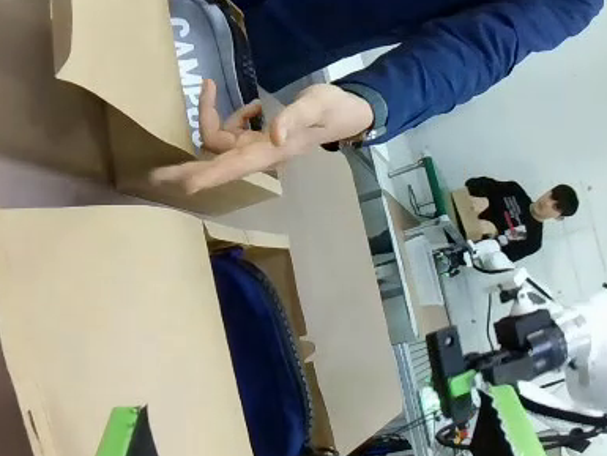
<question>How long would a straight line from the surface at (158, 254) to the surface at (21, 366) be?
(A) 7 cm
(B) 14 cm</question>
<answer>B</answer>
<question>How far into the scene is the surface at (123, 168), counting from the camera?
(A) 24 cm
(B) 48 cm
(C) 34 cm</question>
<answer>B</answer>
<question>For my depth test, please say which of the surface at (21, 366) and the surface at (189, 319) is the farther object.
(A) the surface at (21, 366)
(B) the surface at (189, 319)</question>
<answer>B</answer>
